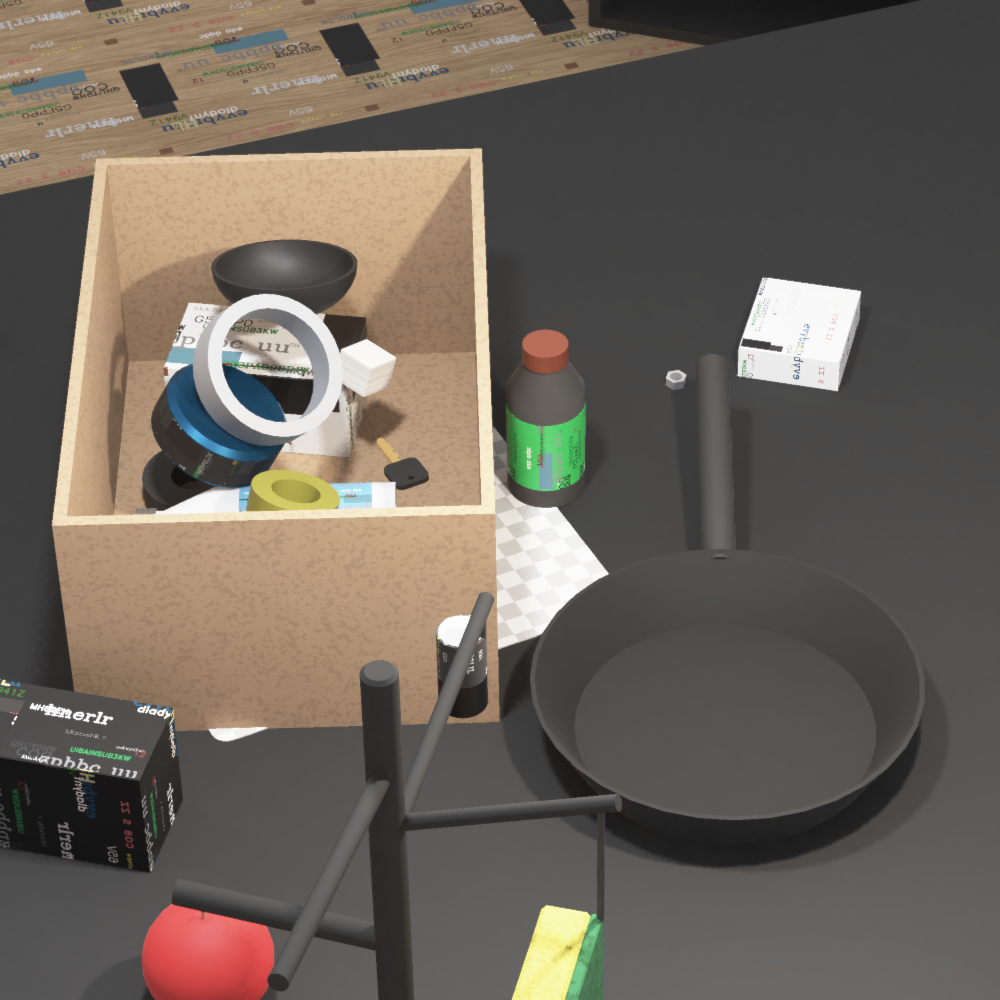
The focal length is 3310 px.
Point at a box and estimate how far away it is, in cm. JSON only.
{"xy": [799, 334], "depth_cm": 230.5}
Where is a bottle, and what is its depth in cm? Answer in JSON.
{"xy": [545, 424], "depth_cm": 215.9}
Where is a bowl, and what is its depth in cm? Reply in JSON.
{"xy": [286, 272], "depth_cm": 223.1}
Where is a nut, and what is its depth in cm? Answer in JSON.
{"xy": [676, 380], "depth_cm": 229.9}
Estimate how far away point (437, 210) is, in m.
2.254
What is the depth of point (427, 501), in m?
2.209
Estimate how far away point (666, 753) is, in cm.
202.2
